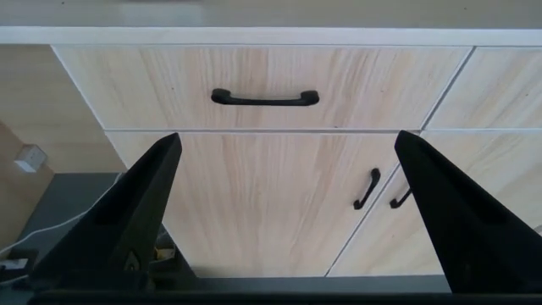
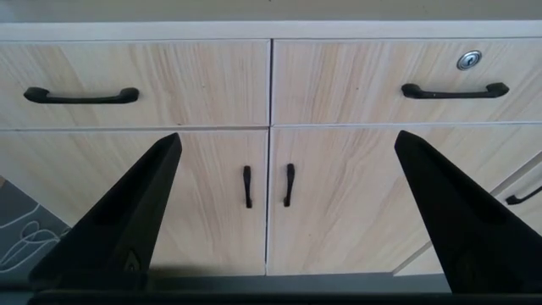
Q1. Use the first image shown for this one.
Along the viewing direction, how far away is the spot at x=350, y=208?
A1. Approximately 599 millimetres.

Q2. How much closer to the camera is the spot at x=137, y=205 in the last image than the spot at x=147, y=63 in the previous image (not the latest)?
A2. 236 millimetres.

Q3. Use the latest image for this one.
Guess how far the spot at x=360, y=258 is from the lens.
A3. Approximately 825 millimetres.

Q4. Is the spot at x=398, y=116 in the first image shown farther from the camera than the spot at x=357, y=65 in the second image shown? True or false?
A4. True.

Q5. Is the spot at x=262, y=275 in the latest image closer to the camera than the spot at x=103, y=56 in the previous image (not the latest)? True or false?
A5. False.

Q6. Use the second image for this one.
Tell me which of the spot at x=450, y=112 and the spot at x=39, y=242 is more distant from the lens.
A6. The spot at x=39, y=242.

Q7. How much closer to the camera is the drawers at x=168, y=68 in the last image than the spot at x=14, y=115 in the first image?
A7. 609 millimetres.

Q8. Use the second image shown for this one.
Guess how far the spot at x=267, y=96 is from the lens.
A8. Approximately 371 millimetres.

